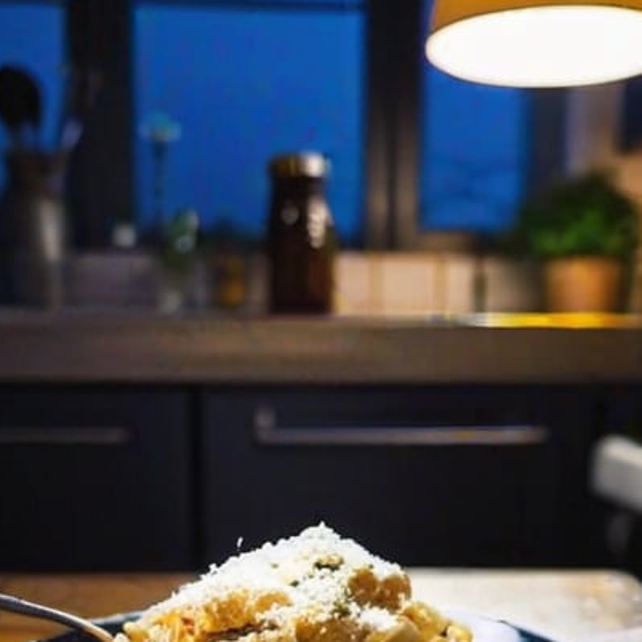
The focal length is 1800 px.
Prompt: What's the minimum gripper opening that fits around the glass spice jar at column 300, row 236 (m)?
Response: 0.063 metres

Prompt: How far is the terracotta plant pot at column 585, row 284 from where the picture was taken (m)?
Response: 1.821 metres

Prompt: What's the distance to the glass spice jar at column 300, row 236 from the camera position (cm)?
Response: 168.5 centimetres

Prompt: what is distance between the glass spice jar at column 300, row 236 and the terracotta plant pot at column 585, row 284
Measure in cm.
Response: 31.5 centimetres

